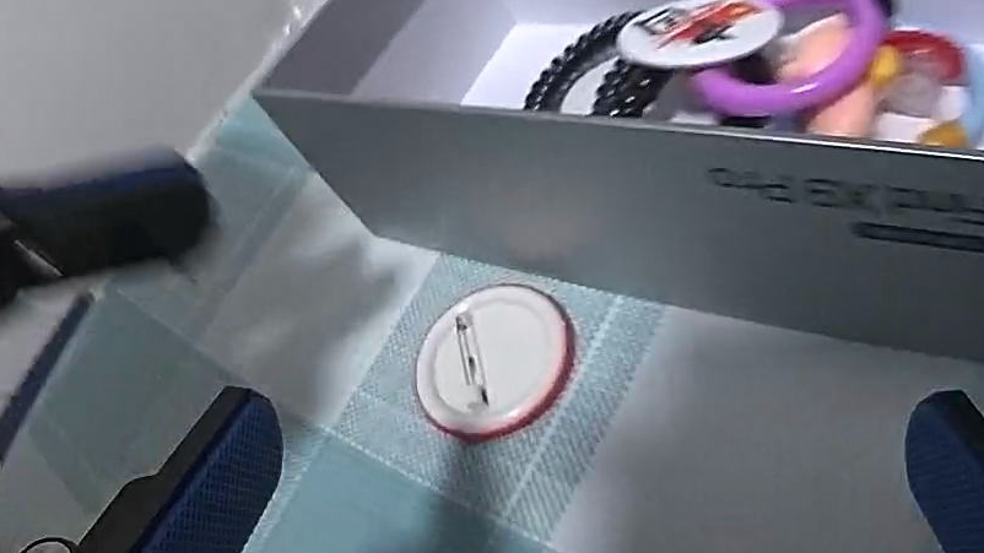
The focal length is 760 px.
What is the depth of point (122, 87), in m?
0.86
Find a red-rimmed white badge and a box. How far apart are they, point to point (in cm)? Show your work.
Red-rimmed white badge: pixel (498, 356), depth: about 17.4 cm
Box: pixel (899, 245), depth: about 11.6 cm
Gap in the image plane: about 7.9 cm
Depth gap = 17.4 - 11.6 = 5.8 cm
Distance = sqrt(gap in the image plane^2 + depth gap^2) = sqrt(7.9^2 + 5.8^2) = 9.8 cm
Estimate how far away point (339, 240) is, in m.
0.22
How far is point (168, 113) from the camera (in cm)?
93.2
